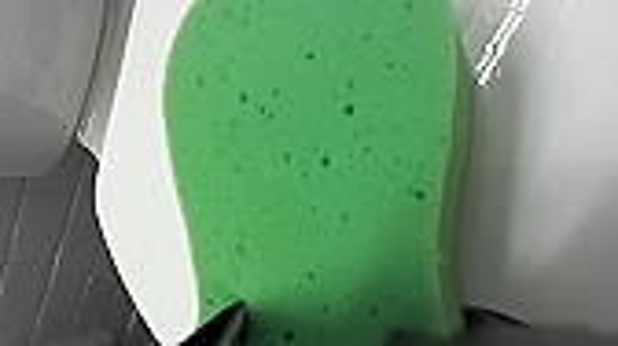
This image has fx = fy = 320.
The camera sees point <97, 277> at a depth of 77.3 cm.
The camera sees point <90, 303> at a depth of 78.6 cm.
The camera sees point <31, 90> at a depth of 26.8 cm.
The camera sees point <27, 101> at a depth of 27.0 cm.
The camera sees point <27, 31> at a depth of 25.4 cm.
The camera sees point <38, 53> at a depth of 26.2 cm.
